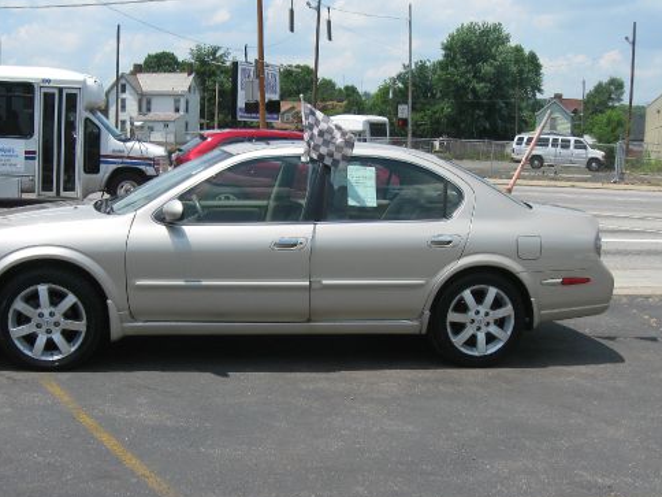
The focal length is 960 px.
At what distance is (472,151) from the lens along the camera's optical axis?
5465 centimetres

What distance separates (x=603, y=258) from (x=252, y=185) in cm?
740

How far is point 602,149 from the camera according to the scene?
54.4 m

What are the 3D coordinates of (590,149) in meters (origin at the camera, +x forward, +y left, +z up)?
(50.86, -13.75, 5.23)

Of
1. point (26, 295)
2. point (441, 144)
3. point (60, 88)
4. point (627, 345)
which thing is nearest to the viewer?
point (26, 295)

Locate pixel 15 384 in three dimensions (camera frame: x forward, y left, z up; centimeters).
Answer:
(578, 191, -82)

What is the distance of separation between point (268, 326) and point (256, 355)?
481mm

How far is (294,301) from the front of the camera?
6.25 meters

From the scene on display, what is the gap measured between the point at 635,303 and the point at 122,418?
18.1 feet

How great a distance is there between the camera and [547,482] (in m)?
4.55

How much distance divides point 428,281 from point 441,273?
0.10 meters

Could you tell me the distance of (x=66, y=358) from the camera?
6046 mm

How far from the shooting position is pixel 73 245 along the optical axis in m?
5.99

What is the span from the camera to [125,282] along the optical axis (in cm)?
605

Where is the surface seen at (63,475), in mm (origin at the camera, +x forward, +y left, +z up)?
(4400, 1235, -1049)

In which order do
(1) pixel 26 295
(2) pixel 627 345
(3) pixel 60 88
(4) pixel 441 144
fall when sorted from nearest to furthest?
(1) pixel 26 295
(2) pixel 627 345
(3) pixel 60 88
(4) pixel 441 144

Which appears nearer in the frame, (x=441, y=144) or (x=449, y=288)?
(x=449, y=288)

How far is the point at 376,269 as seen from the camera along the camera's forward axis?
20.7 ft

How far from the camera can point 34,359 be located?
6021mm

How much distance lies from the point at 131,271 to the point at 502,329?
2.52 m

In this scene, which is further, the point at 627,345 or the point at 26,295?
the point at 627,345

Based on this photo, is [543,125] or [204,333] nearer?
[204,333]

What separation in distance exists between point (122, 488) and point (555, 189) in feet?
97.9
